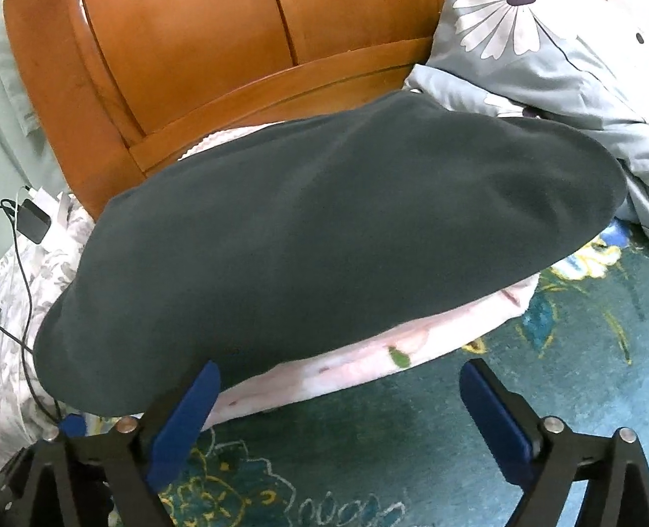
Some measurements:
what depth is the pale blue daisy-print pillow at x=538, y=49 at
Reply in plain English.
The camera is separated from the pale blue daisy-print pillow at x=538, y=49 by 237mm.
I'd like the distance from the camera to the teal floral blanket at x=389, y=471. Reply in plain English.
The estimated depth of the teal floral blanket at x=389, y=471 from the camera is 162mm.
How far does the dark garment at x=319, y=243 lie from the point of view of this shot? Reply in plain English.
Along the camera's viewing axis, the dark garment at x=319, y=243 is 153mm out.
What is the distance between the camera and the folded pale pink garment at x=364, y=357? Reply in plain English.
The z-distance from the camera to the folded pale pink garment at x=364, y=357 is 198mm.
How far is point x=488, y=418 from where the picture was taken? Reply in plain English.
The camera is separated from point x=488, y=418 by 77mm.
